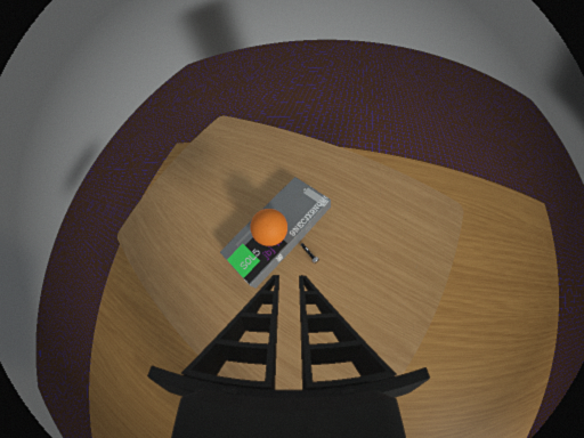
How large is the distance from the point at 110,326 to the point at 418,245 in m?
0.551

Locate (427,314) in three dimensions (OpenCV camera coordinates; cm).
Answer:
(16.5, 11.6, 18.9)

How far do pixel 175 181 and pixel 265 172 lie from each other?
199mm

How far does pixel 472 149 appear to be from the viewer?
122.0 centimetres

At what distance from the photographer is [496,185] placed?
23.9cm

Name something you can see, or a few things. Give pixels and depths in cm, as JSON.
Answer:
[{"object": "bolt", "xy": [310, 254], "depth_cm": 24.5}, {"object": "box", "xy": [300, 222], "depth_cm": 25.0}, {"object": "ball", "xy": [268, 227], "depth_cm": 20.8}]

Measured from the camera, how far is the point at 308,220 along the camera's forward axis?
0.817 ft

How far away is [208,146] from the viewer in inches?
15.47

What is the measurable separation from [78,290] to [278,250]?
8.945 ft

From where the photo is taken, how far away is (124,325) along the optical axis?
0.239 meters

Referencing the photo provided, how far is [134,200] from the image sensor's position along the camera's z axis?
63.21 inches

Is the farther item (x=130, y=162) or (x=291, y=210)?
(x=130, y=162)

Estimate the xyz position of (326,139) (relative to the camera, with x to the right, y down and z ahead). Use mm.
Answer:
(270, -615, 1471)

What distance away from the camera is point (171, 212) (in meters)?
0.327

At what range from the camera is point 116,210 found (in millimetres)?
1611

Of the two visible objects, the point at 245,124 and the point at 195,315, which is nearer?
the point at 195,315

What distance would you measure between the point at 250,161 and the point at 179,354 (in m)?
0.336

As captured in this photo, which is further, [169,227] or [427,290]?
[169,227]
